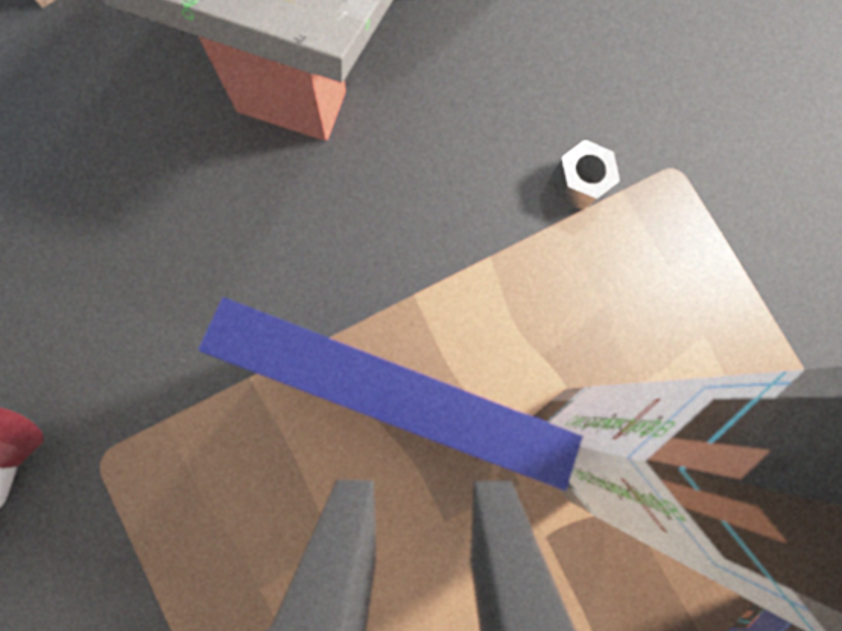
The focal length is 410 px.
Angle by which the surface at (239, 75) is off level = 90 degrees
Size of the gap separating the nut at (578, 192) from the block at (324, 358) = 0.14 meters
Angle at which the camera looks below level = 77 degrees
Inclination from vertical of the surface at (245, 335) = 90 degrees
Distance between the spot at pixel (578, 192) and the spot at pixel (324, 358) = 0.19 meters
